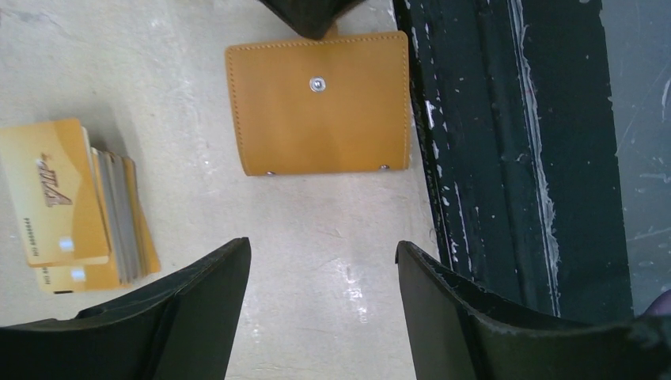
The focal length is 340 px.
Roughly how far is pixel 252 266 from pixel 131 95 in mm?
141

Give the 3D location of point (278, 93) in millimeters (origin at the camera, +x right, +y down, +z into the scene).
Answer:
(-35, -56, 190)

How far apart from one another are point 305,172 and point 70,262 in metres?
0.158

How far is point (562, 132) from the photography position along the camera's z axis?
0.686ft

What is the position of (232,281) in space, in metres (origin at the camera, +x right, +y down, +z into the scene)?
(-0.039, 0.032, 0.121)

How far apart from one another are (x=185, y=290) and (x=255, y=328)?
17.5 cm

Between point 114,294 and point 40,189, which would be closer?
point 40,189

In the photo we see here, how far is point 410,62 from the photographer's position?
214 millimetres

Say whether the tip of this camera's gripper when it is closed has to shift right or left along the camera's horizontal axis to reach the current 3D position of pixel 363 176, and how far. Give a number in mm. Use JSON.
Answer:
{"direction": "right", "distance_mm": 23}

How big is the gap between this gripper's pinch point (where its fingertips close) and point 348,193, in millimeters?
85

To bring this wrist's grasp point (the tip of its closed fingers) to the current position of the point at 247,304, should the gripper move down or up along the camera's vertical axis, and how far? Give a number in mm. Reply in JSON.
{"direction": "down", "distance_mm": 55}

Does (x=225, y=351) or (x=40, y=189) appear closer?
(x=225, y=351)

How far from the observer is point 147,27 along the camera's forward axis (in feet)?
0.716

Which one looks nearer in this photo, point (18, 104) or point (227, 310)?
point (227, 310)

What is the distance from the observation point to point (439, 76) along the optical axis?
0.697ft

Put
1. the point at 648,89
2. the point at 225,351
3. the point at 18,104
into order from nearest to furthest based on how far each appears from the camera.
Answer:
the point at 225,351 → the point at 648,89 → the point at 18,104

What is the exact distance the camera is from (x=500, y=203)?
22.2 centimetres

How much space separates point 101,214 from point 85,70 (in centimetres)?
9.9

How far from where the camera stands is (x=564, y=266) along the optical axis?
0.223m

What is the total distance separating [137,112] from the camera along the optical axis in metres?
0.226

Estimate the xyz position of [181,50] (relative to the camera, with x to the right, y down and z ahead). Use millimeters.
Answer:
(-104, -93, 220)

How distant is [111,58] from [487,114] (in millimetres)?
247

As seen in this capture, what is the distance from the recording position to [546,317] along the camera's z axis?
72 millimetres

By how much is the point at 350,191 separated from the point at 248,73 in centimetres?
9.6

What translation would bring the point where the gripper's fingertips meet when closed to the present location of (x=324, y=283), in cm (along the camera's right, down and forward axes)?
(-0.3, 3.9, 9.0)

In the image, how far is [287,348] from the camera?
0.808 feet

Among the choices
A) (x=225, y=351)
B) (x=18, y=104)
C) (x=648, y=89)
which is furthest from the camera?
(x=18, y=104)
